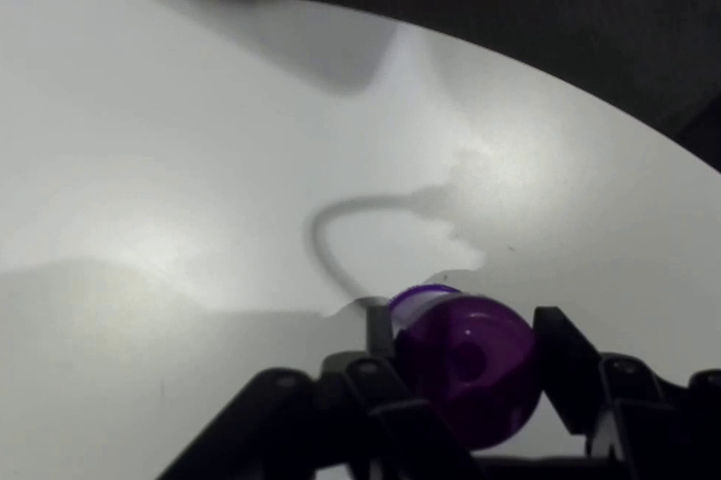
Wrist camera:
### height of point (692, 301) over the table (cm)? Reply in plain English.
Its height is 0.0 cm.

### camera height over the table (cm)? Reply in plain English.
It's 26.0 cm up.

